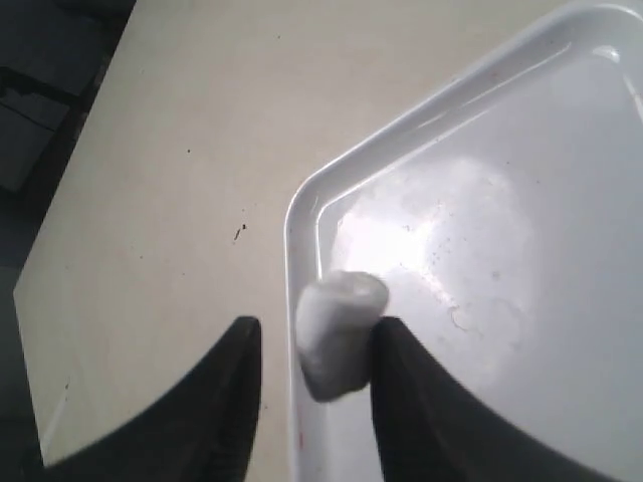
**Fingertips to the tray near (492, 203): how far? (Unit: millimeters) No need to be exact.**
105 millimetres

